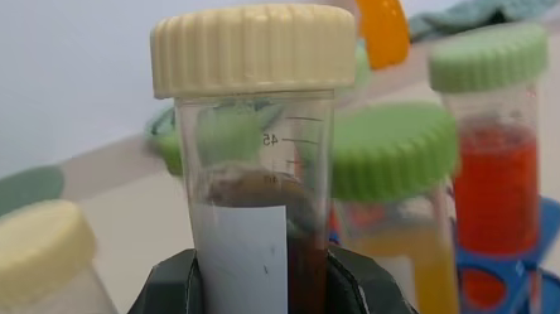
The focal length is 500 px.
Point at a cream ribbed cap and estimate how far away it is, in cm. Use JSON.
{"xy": [265, 47], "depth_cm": 7.1}
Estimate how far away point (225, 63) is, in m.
0.072
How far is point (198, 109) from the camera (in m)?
0.078
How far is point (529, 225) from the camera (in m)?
0.169
